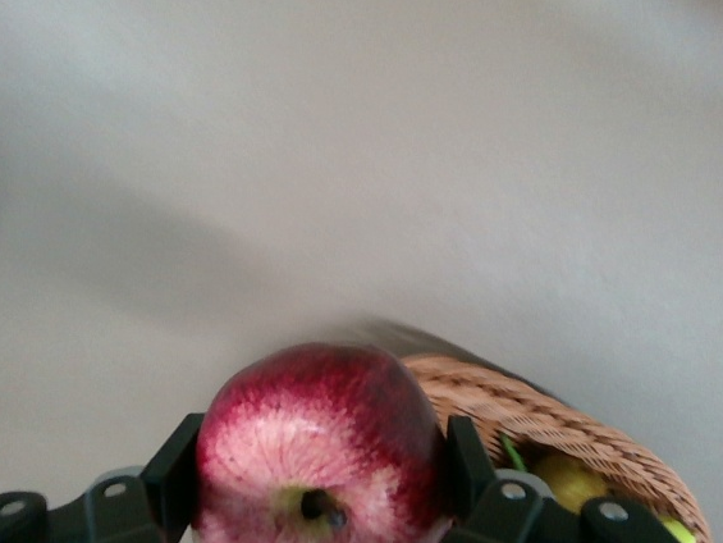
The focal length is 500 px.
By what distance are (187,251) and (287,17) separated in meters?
0.167

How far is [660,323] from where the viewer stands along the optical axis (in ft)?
1.210

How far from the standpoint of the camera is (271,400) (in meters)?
0.119

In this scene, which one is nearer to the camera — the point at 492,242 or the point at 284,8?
the point at 284,8

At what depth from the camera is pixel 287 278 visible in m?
0.343

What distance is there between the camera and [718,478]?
1.290 ft

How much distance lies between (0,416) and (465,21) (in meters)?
0.419

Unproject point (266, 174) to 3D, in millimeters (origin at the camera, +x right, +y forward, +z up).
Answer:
(-63, 331, 65)

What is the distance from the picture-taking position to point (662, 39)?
0.335m

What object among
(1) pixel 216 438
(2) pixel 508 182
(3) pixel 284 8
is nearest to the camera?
(1) pixel 216 438

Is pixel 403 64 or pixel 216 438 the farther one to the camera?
pixel 403 64

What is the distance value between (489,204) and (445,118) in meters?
0.066

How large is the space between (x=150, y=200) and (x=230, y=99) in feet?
0.282

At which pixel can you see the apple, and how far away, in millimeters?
(317, 452), 113 millimeters

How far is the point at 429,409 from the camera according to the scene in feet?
0.440

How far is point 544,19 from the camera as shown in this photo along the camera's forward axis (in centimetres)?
32.8

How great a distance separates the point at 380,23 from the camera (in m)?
0.321

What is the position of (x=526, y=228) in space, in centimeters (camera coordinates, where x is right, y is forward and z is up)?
(11.6, 35.0, 3.0)
